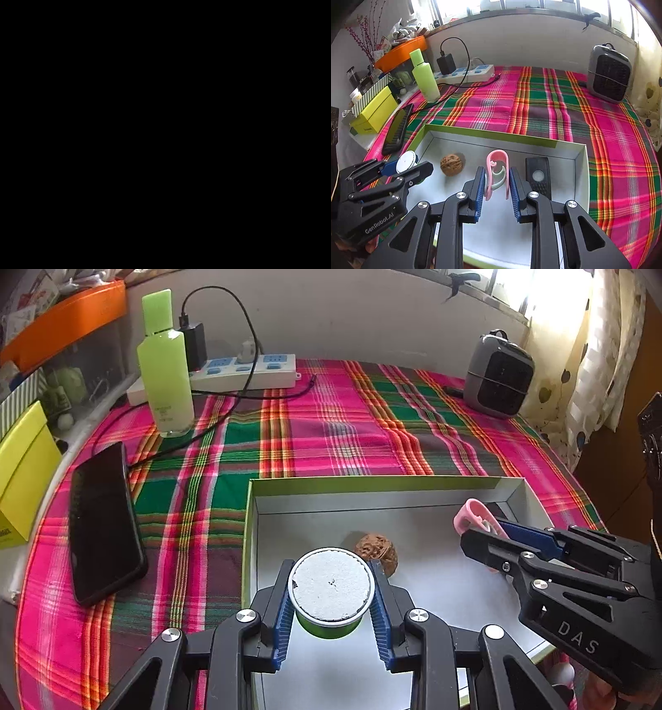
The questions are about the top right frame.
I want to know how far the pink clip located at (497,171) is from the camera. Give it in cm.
about 11.6 cm
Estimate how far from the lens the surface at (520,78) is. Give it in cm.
about 31.3 cm
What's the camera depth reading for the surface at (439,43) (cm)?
about 41.7 cm
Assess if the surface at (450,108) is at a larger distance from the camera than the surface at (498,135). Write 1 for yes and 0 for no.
1
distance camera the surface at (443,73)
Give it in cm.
about 35.7 cm
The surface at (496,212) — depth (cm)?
about 12.7 cm
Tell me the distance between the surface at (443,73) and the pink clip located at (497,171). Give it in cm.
about 38.7 cm
